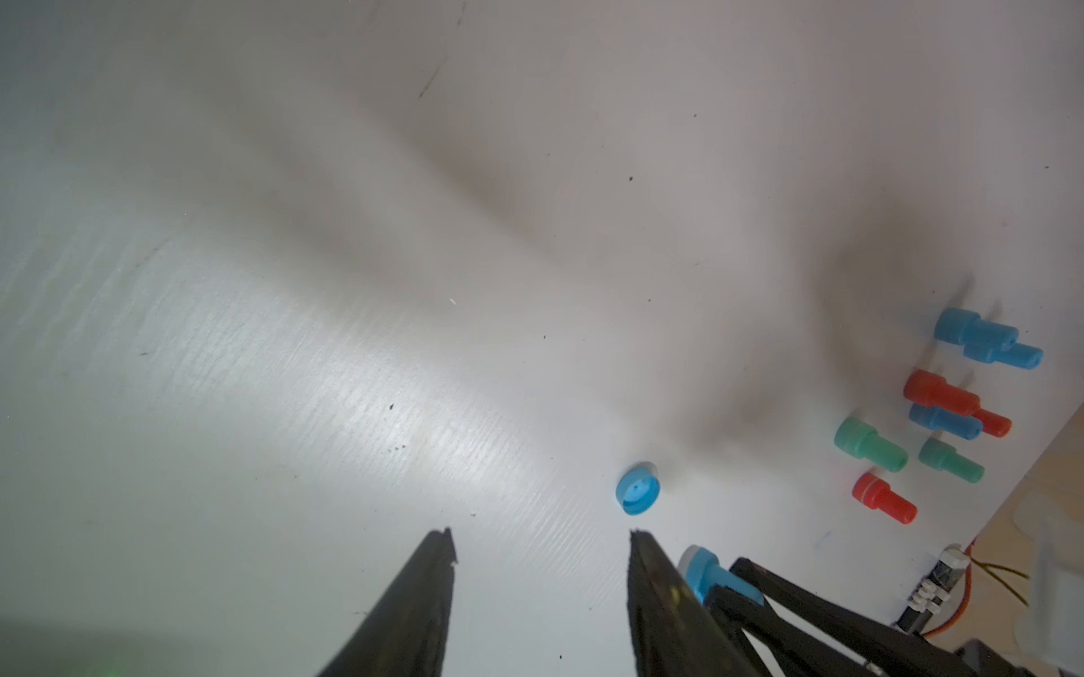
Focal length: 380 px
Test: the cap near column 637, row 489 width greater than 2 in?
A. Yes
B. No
B. No
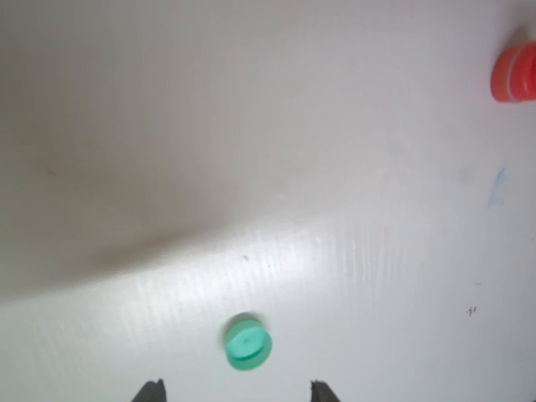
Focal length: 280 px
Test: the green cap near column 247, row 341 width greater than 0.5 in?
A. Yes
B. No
A. Yes
